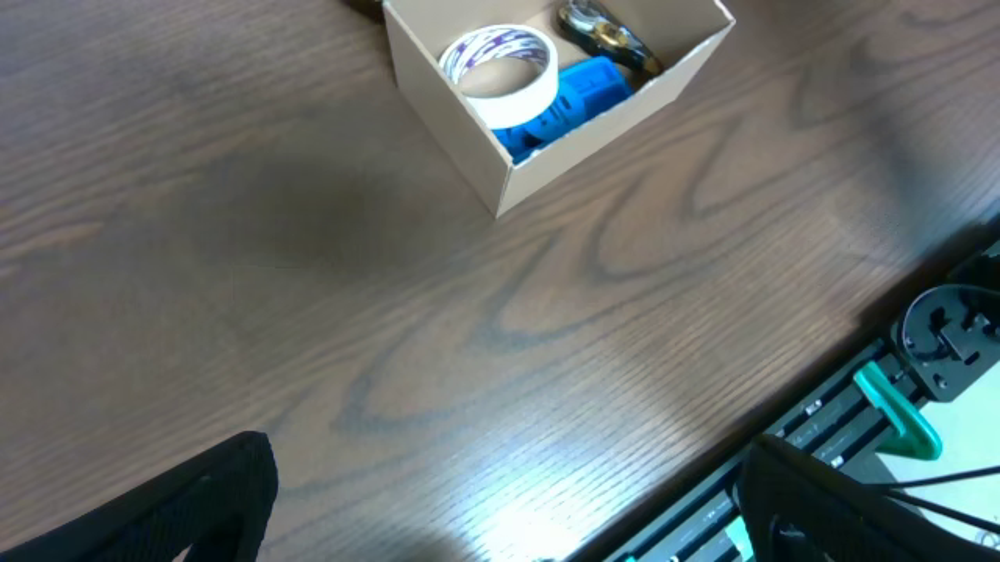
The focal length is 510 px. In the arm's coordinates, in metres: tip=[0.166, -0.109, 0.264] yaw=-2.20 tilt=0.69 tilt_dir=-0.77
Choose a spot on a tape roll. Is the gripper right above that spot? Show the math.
Tape roll: pixel (497, 41)
Where the gripper would land: (460, 414)
Gap right in the picture ≈ 0.022 m
Gap up in the picture ≈ 0.291 m
Picture right, in the arm's axes = (cos(yaw), sin(yaw)) = (cos(-2.20), sin(-2.20)) = (-0.589, -0.808)
Picture up, in the arm's axes = (-sin(yaw), cos(yaw)) = (0.808, -0.589)
Move = gap right * picture right + gap up * picture up = 0.022 * (-0.589, -0.808) + 0.291 * (0.808, -0.589) = (0.222, -0.189) m
New position = tip + move = (0.166, -0.109) + (0.222, -0.189) = (0.388, -0.298) m
Distance to move = sqrt(0.222^2 + (-0.189)^2) = 0.292 m
Lined up (within 0.02 m)? 0.292 >= 0.02, so no
